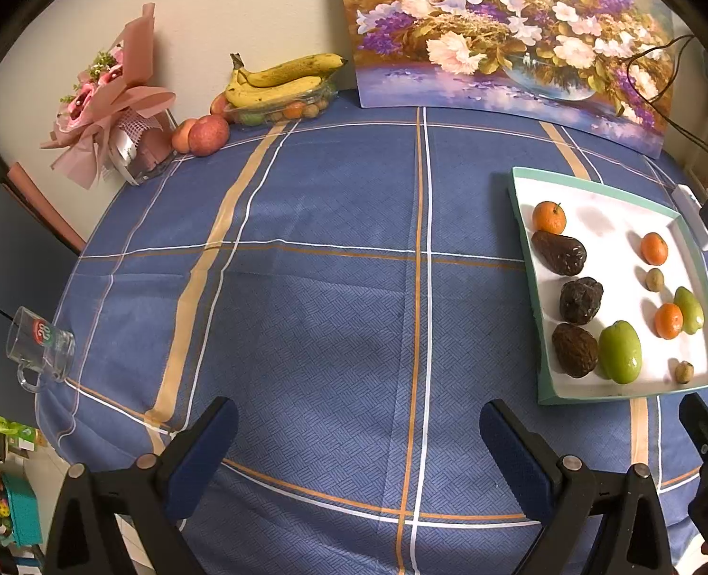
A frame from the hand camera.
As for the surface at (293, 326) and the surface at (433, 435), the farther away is the surface at (293, 326).
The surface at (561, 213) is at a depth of 21.6 cm.
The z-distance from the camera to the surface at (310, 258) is 26.6 cm.
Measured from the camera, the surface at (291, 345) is 22.6 cm away.
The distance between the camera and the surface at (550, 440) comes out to 15.3 cm.
